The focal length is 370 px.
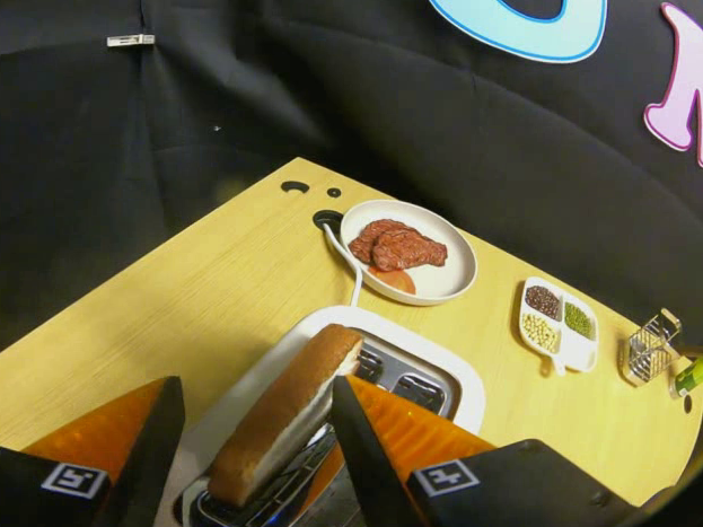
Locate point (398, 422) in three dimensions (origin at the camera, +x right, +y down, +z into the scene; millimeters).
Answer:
(19, 60, 113)

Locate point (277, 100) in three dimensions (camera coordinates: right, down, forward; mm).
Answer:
(-131, -361, 643)

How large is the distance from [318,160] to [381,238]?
0.298m

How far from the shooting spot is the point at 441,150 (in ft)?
1.952

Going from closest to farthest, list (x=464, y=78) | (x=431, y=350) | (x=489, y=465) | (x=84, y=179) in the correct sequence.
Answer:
(x=489, y=465)
(x=431, y=350)
(x=464, y=78)
(x=84, y=179)

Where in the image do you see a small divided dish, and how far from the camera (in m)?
(557, 325), 0.472 m

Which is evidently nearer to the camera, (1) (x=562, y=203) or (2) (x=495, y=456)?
(2) (x=495, y=456)

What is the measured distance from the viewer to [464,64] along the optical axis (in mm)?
482

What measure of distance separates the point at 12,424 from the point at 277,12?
2.524ft

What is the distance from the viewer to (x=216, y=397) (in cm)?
28.8

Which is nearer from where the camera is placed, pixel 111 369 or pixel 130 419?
pixel 130 419

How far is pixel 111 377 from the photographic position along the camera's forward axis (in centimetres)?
26.2

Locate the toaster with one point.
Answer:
(310, 497)

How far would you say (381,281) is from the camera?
46.7cm

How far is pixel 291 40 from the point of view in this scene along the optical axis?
0.540 meters

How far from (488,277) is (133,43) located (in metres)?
0.782

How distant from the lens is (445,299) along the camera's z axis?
0.448m

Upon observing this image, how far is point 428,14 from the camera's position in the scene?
0.440 metres

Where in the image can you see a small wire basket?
[651, 348]

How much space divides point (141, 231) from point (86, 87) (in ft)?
1.334
